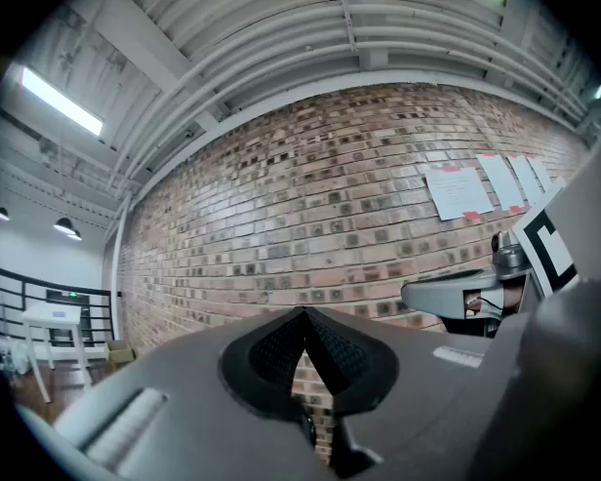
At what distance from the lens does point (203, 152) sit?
1243 mm

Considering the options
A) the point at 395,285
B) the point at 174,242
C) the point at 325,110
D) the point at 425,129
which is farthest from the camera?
the point at 174,242

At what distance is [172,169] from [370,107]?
2.39m

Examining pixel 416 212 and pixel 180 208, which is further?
pixel 180 208

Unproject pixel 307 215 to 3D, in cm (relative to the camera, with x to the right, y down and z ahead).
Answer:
(3.2, -11.2, 64.2)

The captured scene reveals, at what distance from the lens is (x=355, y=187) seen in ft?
1.95

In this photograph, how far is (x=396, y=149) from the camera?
56.7 cm

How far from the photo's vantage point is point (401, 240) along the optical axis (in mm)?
491

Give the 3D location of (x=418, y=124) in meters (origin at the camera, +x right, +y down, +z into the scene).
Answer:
(0.656, -0.648, 0.551)

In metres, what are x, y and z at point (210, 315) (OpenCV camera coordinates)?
(-0.519, 0.435, 0.729)

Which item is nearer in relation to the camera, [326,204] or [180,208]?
[326,204]

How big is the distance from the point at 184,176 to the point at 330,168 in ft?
5.14

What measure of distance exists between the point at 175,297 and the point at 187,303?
0.23 meters

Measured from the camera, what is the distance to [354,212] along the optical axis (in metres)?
0.57

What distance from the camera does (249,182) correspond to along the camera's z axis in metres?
0.83

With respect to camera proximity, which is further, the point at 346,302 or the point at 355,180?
the point at 355,180

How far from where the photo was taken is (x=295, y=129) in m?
0.81

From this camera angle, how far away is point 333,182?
63.6 cm

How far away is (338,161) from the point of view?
654 millimetres

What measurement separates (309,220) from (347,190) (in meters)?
0.21

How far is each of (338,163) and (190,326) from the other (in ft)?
4.35

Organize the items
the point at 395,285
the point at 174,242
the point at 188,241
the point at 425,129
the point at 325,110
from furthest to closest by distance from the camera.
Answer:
1. the point at 174,242
2. the point at 188,241
3. the point at 325,110
4. the point at 425,129
5. the point at 395,285

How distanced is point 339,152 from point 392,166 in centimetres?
27.0
